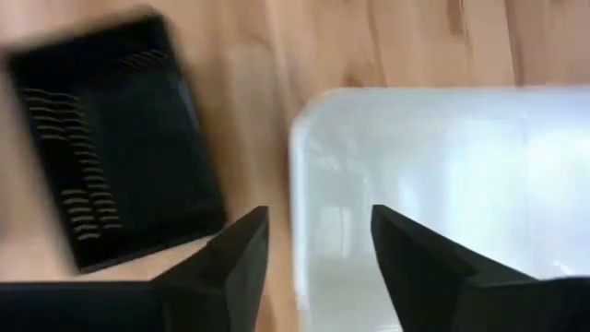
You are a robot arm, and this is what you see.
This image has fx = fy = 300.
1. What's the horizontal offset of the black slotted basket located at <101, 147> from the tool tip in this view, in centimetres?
left: 17.8 centimetres
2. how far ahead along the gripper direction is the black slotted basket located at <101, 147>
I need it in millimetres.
148 millimetres
